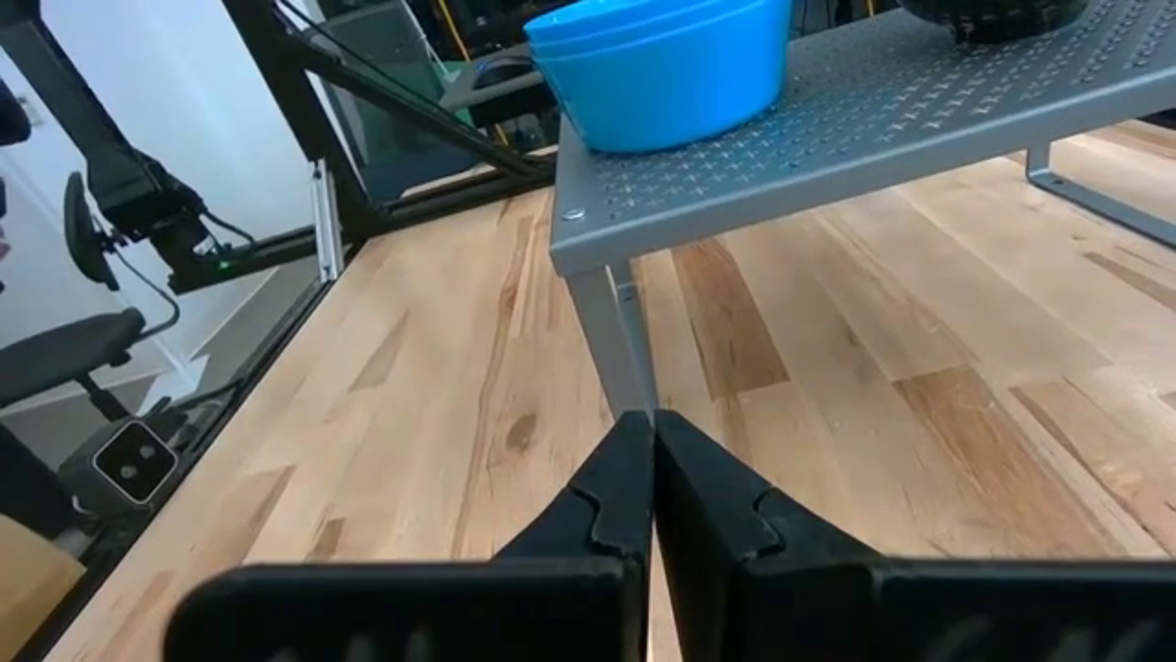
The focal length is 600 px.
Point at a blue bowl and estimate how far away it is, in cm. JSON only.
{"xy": [655, 92], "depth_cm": 23.2}
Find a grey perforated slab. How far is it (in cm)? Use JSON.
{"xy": [908, 107], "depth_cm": 22.2}
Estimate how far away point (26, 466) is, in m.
1.67
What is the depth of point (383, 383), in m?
0.45
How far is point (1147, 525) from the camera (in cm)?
20.6
